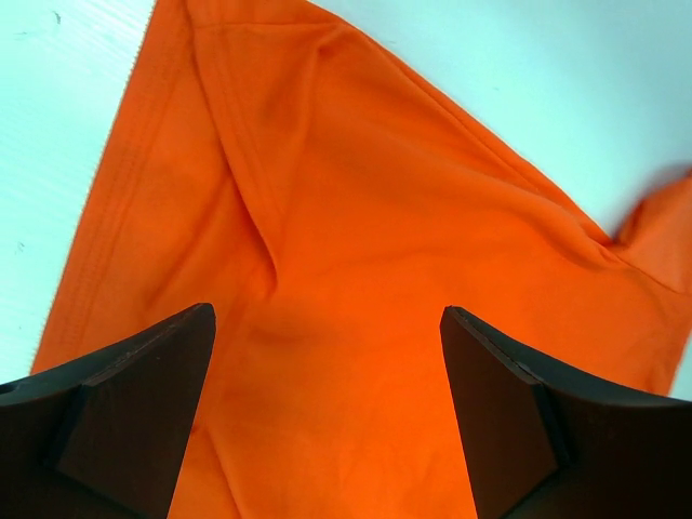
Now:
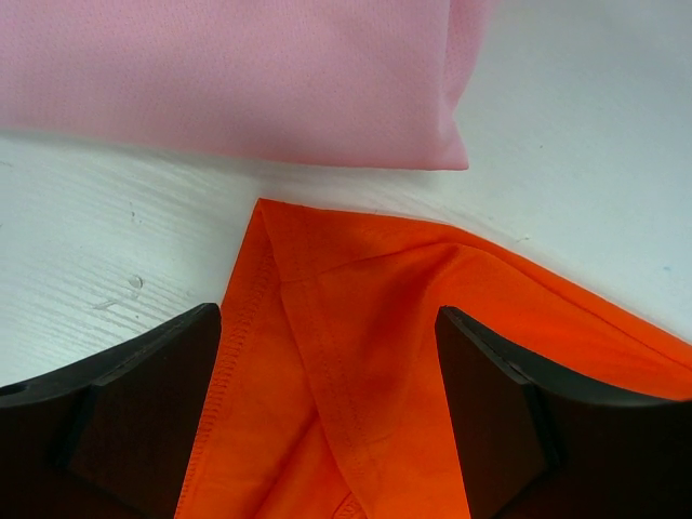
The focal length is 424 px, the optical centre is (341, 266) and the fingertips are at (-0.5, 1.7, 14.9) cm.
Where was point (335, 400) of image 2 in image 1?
[243, 155]
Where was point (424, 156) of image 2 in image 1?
out of view
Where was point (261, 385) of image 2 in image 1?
[175, 141]
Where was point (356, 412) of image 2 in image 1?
[261, 165]
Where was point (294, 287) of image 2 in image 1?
[205, 32]
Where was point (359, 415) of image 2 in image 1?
[263, 168]
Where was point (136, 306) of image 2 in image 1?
[54, 43]
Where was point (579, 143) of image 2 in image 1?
out of view
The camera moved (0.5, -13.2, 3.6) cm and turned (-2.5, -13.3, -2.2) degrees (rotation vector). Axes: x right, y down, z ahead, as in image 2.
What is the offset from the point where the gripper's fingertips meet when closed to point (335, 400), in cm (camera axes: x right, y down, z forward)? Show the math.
In image 1: (243, 155)
Lens distortion: small
Without the rotation = (243, 155) rotated by (2.5, 13.3, 2.2) degrees = (347, 136)
Shift in y = 136 - 400 = -264 px
Pixels from centre = 136 - 266 = -130 px
Depth = (focal length * move down - pixels from centre * move ahead) / shift = (424 * (-13.2) - (-130) * 3.6) / (-264) = (-5596.8 - (-468)) / (-264) = -5128.8 / (-264) = 19.4 cm
Right of the camera = (x - centre x) * depth / focal length = (335 - 341) * 19.4 / 424 = -0.3 cm
Down from the camera = (y - centre y) * depth / focal length = (400 - 266) * 19.4 / 424 = 6.1 cm
Offset = (right, down, depth) - fingertips = (-0.3, 6.1, 19.4) - (-0.5, 1.7, 14.9) = (0.2, 4.4, 4.5) cm
Would the fingertips close on that exact spot? no
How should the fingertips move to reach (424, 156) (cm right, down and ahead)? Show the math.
In image 1: out of view, so can't triangulate
Estimated depth ~ 12.9 cm
Right of the camera = (x - centre x) * depth / focal length = (424 - 341) * 12.9 / 424 = 2.5 cm
Down from the camera = (y - centre y) * depth / focal length = (156 - 266) * 12.9 / 424 = -3.3 cm
Offset = (right, down, depth) - fingertips = (2.5, -3.3, 12.9) - (-0.5, 1.7, 14.9) = (3.0, -5.0, -2.0) cm
Would the fingertips close on that exact spot? no
